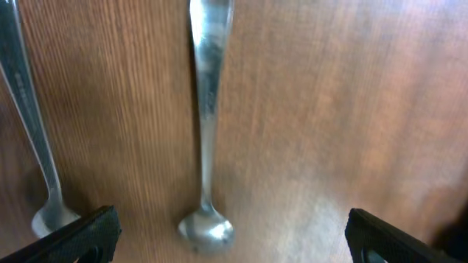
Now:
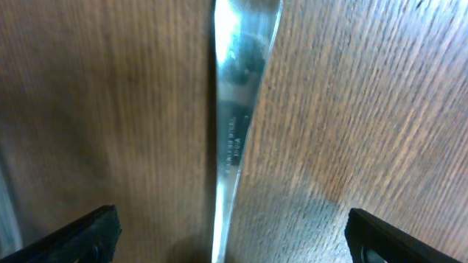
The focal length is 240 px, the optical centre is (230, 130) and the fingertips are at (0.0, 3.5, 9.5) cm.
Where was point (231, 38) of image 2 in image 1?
[202, 26]
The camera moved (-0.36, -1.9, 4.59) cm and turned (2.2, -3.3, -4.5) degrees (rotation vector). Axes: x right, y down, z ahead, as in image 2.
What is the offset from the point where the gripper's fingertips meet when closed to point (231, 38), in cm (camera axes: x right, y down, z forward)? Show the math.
In image 1: (202, 26)
Lens distortion: small
Without the rotation = (202, 26) rotated by (-2.2, 3.3, 4.5) degrees = (224, 36)
Parallax in x = 224 - 231 = -7 px, too small to triangulate
Estimated depth ~ 7.7 cm
Right of the camera = (x - centre x) * depth / focal length = (231 - 230) * 7.7 / 240 = 0.0 cm
Down from the camera = (y - centre y) * depth / focal length = (38 - 130) * 7.7 / 240 = -3.0 cm
From the fingertips = (right, down, depth) - fingertips = (0.0, -3.0, 7.7) - (0.0, 3.5, 9.5) = (0.0, -6.5, -1.8) cm
Between the fingers? no
